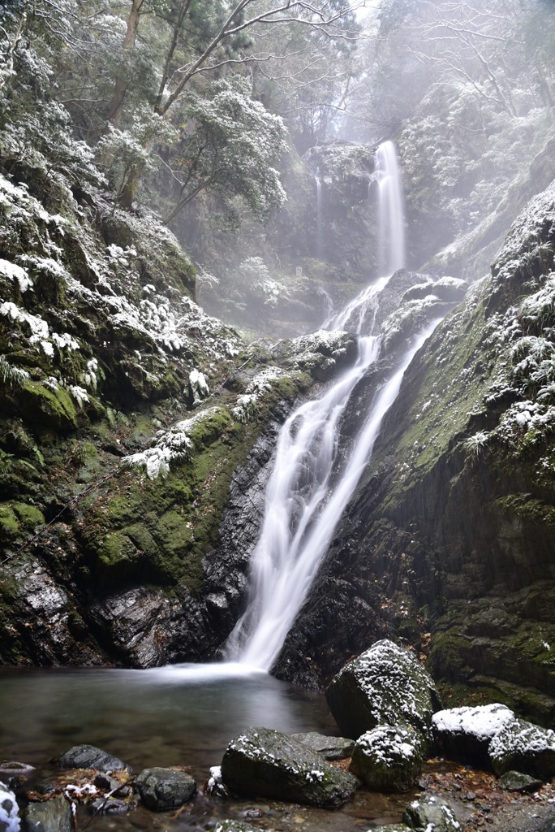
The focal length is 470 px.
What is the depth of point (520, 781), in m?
3.69
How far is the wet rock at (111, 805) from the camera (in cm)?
321.3
